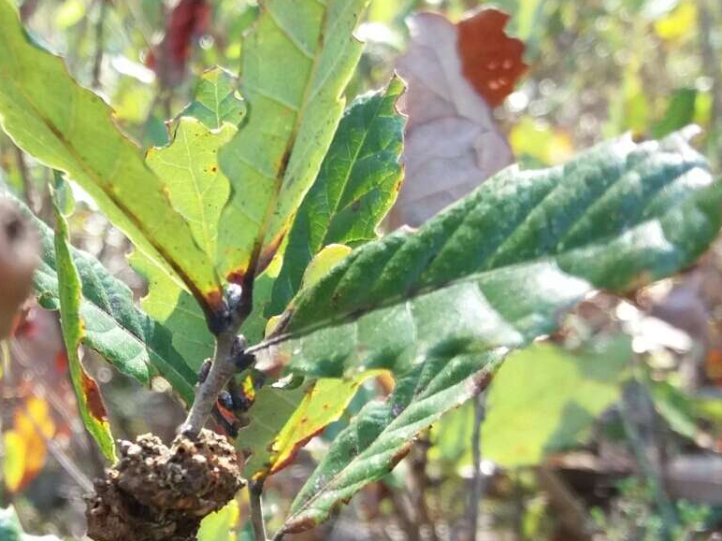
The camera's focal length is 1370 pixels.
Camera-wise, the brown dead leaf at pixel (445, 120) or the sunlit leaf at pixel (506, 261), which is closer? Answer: I'd say the sunlit leaf.
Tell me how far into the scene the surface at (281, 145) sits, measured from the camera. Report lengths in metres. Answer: 0.14 m, roughly.
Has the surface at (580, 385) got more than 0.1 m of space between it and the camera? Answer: Yes.
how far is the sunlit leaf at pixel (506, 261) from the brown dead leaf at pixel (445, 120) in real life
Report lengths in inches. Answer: Roughly 4 in.
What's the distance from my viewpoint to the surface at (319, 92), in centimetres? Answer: Somewhere near 13 cm.
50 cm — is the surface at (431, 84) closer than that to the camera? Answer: Yes.
